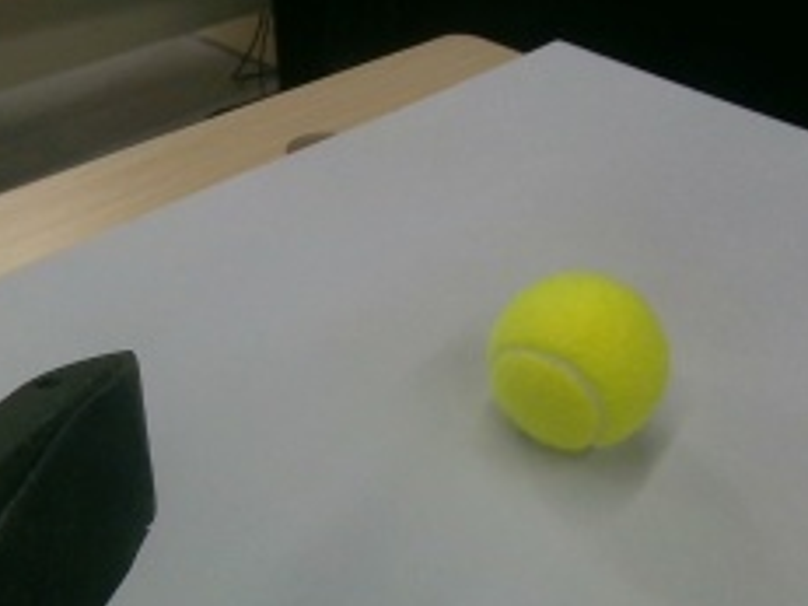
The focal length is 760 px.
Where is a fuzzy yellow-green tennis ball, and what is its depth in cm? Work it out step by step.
Location: (582, 366)
Opposite edges: (487, 362), (669, 362)
Size in the image = 669 - 487 = 182 px
Actual size ≈ 6.5 cm
Depth = focal length × actual size / size in the image = 760 × 6.5 / 182 = 27.1 cm
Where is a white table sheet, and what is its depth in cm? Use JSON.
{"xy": [383, 583], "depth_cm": 24.9}
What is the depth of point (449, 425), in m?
0.302
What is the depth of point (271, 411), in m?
0.300
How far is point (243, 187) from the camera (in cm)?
41.9
